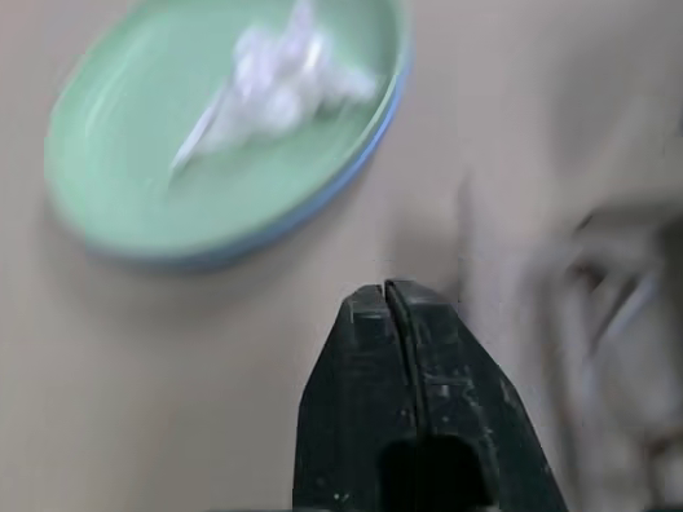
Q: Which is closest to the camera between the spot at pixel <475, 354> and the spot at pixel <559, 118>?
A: The spot at pixel <475, 354>
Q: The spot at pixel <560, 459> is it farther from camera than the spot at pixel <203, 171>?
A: Nope
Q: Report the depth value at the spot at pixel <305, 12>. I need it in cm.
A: 24.8cm
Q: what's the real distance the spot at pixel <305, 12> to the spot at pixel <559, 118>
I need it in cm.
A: 13.1cm
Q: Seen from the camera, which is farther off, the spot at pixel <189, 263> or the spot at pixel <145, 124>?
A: The spot at pixel <145, 124>
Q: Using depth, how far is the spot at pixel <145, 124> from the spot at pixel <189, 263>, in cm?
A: 8.9cm
